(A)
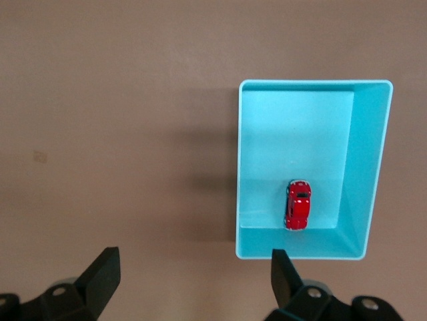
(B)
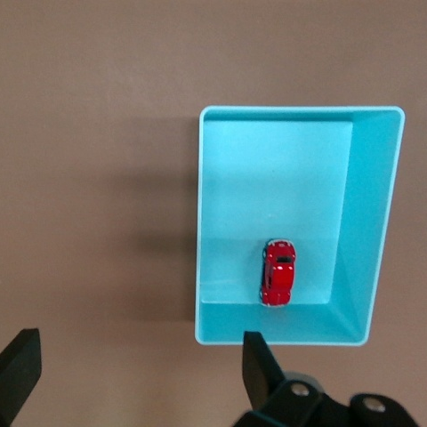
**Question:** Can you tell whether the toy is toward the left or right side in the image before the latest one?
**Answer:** Right

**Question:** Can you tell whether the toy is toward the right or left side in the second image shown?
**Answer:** Right

